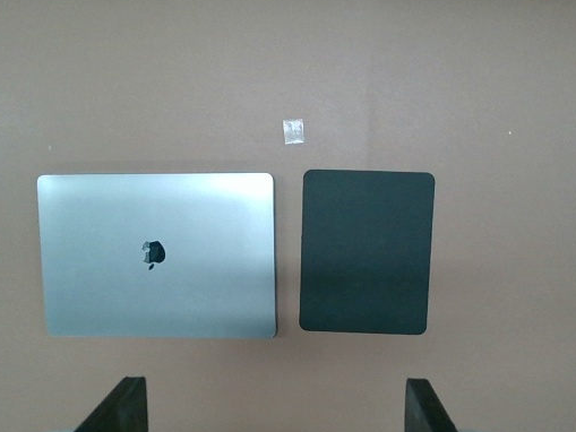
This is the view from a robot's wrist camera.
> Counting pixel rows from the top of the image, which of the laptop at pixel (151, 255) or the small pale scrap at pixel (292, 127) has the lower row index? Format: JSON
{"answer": "the small pale scrap"}
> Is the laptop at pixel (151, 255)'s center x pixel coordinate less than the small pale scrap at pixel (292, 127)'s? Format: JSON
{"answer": "yes"}
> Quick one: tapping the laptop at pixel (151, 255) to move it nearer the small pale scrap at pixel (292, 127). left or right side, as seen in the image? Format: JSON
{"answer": "left"}
